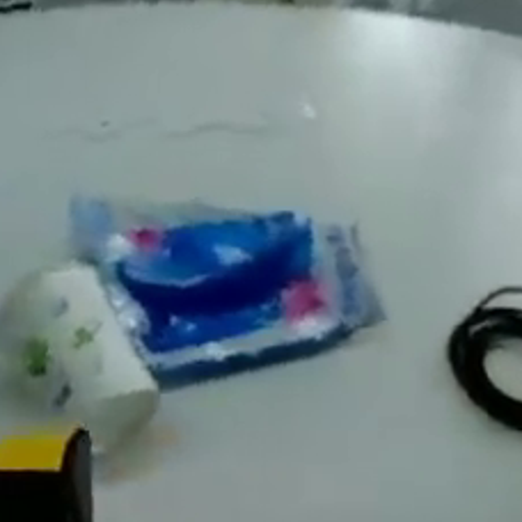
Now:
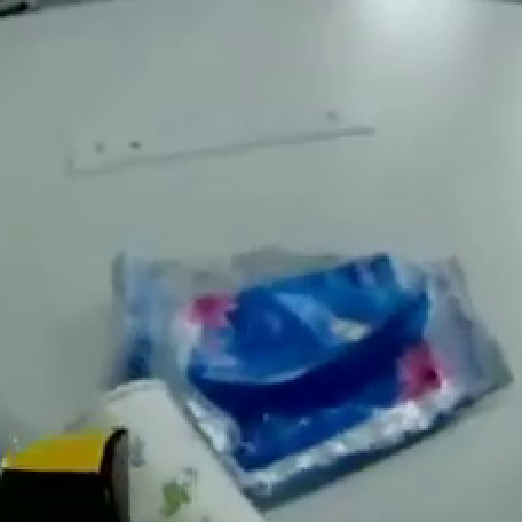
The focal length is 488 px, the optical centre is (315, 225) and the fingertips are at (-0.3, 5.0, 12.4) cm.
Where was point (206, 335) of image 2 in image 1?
[135, 252]
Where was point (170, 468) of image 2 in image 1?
[83, 318]
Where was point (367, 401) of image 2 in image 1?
[255, 317]
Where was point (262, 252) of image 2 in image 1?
[189, 203]
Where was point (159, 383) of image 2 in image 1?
[90, 269]
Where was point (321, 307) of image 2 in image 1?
[228, 243]
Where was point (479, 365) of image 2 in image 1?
[356, 303]
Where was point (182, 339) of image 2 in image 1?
[115, 252]
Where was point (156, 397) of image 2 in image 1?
[85, 276]
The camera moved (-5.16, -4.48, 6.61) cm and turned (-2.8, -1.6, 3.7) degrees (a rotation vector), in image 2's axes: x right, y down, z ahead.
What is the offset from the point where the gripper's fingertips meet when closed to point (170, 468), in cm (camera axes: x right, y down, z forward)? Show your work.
Match in image 1: (83, 318)
Lens distortion: too large to triangulate
Depth ≈ 15.5 cm
Right of the camera ≈ -5.2 cm
Down from the camera ≈ 8.8 cm
Offset = (right, down, depth) − fingertips = (-5.2, 8.8, 15.5) − (-0.3, 5.0, 12.4) = (-4.9, 3.8, 3.1) cm
Would closing now pinch that exact spot? no
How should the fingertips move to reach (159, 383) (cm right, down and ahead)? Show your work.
Match in image 1: (90, 269)
Lens distortion: large, but it has little effect on this depth
Corrected for the turn = (90, 269) rotated by (2.8, 1.6, -3.7) degrees = (110, 258)
Disparity in y = 258 − 383 = -125 px
Pixels from centre = 258 − 225 = 33 px
Depth = (focal length × move down − pixels from centre × move ahead) / disparity = (488 × (-4.48) − 33 × 6.61) / (-125) = (-2186.24 − 218.13) / (-125) = -2404.37 / (-125) = 19.2 cm
Right of the camera ≈ -6.7 cm
Down from the camera ≈ 6.7 cm
Offset = (right, down, depth) − fingertips = (-6.7, 6.7, 19.2) − (-0.3, 5.0, 12.4) = (-6.4, 1.7, 6.8) cm
Would closing now pinch that exact spot? no
